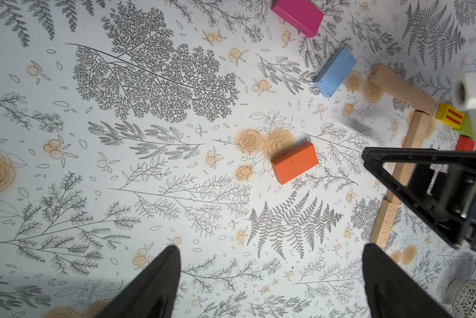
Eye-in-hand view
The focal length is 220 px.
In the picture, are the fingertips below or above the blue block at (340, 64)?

below

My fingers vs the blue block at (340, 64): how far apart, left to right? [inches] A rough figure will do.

right 4 in

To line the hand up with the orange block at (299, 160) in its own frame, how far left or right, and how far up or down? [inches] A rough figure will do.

right 2 in / down 3 in

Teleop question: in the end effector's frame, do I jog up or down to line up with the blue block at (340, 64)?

up

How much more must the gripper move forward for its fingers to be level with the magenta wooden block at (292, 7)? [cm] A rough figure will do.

23 cm

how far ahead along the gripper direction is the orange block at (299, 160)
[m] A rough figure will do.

0.18 m

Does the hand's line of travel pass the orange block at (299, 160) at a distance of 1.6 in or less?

no

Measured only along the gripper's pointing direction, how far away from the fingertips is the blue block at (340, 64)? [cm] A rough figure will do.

23 cm

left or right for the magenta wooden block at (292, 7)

right

